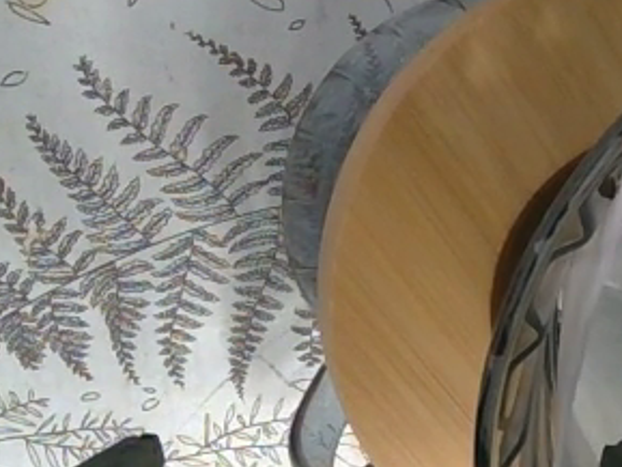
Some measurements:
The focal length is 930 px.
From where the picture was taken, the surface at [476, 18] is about 6 inches away.
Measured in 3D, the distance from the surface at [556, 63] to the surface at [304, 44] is 4 inches.
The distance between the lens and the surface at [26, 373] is 10 inches.
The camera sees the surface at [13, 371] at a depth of 10 inches.
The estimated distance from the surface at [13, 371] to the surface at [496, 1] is 7 inches.
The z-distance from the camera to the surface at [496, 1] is 6 inches.
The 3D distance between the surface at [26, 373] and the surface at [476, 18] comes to 7 inches.
